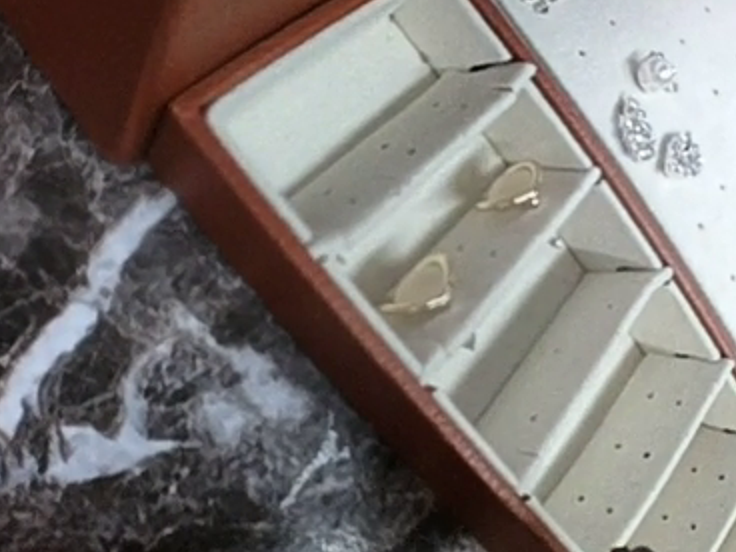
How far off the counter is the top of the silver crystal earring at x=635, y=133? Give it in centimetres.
~2.6 centimetres.
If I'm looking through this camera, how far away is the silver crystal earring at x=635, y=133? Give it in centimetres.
~12.4 centimetres.
